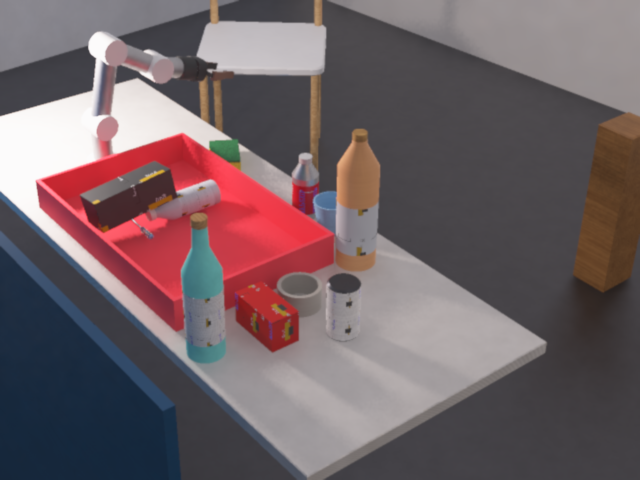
What is the Euclidean distance between the can at [343, 307] and the bottle at [305, 185], in m? Roughly is fine. Answer in JSON. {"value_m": 0.5}
what depth is the can at [343, 307] at
Report lengths in m. Roughly is fine. Answer in JSON. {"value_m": 2.0}
need distance the box at [267, 316] to the surface at [139, 215]
Report lengths in m. Roughly is fine. Answer in JSON. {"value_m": 0.5}
What's the depth of the bottle at [305, 185] in this frame, in m? Roughly is fine. Answer in JSON. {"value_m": 2.4}
Does the gap between the lens and the box at [267, 316] exceed 3 m? Answer in JSON. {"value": false}
